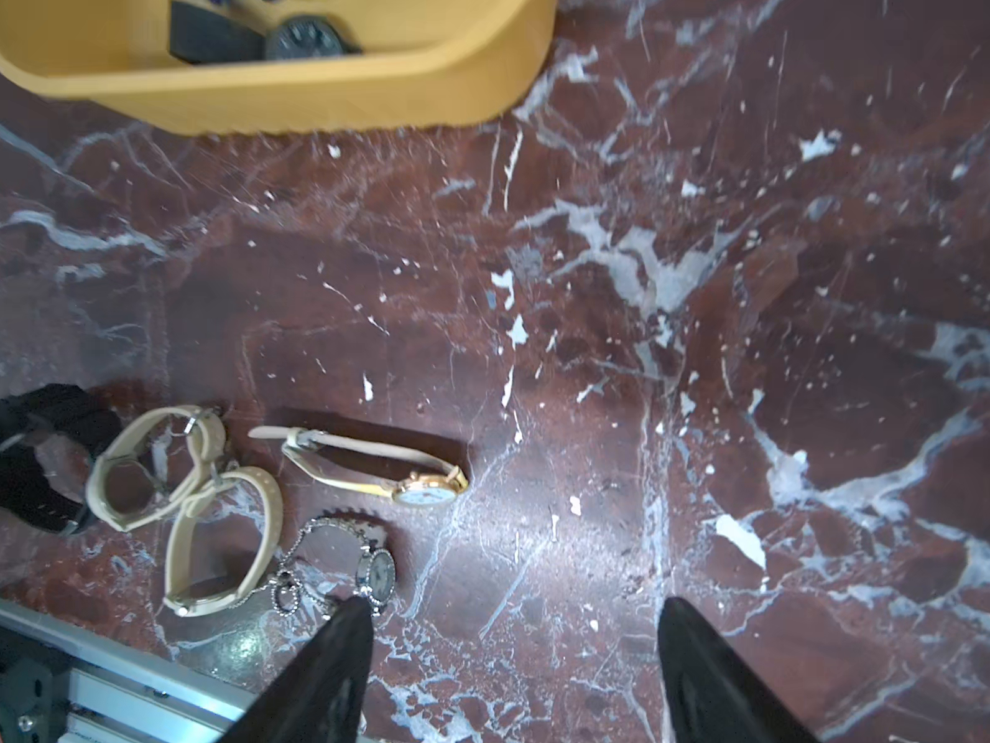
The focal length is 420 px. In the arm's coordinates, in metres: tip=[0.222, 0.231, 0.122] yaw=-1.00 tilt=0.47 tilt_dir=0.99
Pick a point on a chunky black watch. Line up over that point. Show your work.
Chunky black watch: pixel (17, 488)
Where the gripper would land: (561, 481)
Gap right in the picture ~ -0.309 m
Gap up in the picture ~ -0.015 m
Picture right, in the arm's axes = (cos(yaw), sin(yaw)) = (cos(-1.00), sin(-1.00)) = (0.540, -0.841)
Picture up, in the arm's axes = (-sin(yaw), cos(yaw)) = (0.841, 0.540)
Move = gap right * picture right + gap up * picture up = -0.309 * (0.540, -0.841) + (-0.015) * (0.841, 0.540) = (-0.179, 0.252) m
Target = tip + move = (0.222, 0.231) + (-0.179, 0.252) = (0.043, 0.483) m
Distance to move = sqrt((-0.179)**2 + 0.252**2) = 0.309 m
Lined up before moving (within 0.02 m)? 0.309 >= 0.02, so no
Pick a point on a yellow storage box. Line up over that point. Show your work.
Yellow storage box: pixel (448, 63)
Where the gripper would land: (561, 481)
Gap right in the picture ~ -0.030 m
Gap up in the picture ~ 0.142 m
Picture right, in the arm's axes = (cos(yaw), sin(yaw)) = (cos(-1.00), sin(-1.00)) = (0.540, -0.841)
Picture up, in the arm's axes = (-sin(yaw), cos(yaw)) = (0.841, 0.540)
Move = gap right * picture right + gap up * picture up = -0.030 * (0.540, -0.841) + 0.142 * (0.841, 0.540) = (0.103, 0.102) m
Target = tip + move = (0.222, 0.231) + (0.103, 0.102) = (0.325, 0.333) m
Distance to move = sqrt(0.103**2 + 0.102**2) = 0.145 m
Lined up before moving (within 0.02 m)? 0.145 >= 0.02, so no
